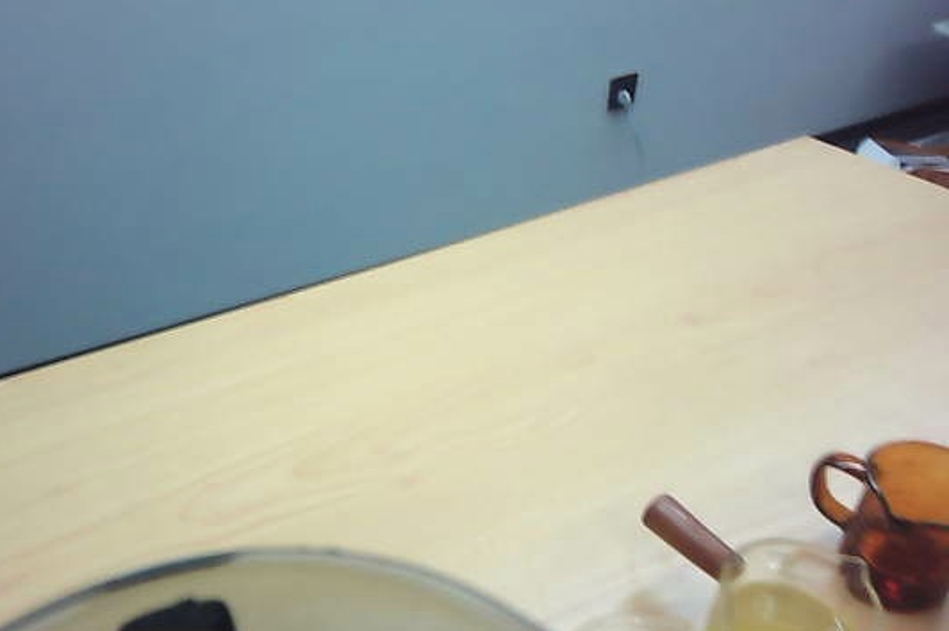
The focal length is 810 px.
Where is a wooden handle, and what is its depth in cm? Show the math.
Pixel: (666, 516)
Edge pixels: (650, 503), (723, 568)
Apparent size = √((723 − 650)² + (568 − 503)²) = 98 px
Actual size ≈ 4.2 cm
Depth = focal length × actual size ÷ apparent size = 810 × 4.2 ÷ 98 = 34.7 cm
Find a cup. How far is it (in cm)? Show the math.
Pixel: (896, 528)
Edge pixels: (879, 448), (879, 592)
Apparent size = 592 − 448 = 144 px
Actual size ≈ 6.6 cm
Depth = focal length × actual size ÷ apparent size = 810 × 6.6 ÷ 144 = 37.1 cm
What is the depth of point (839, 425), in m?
0.483
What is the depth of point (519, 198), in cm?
208.4
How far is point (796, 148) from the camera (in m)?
0.809
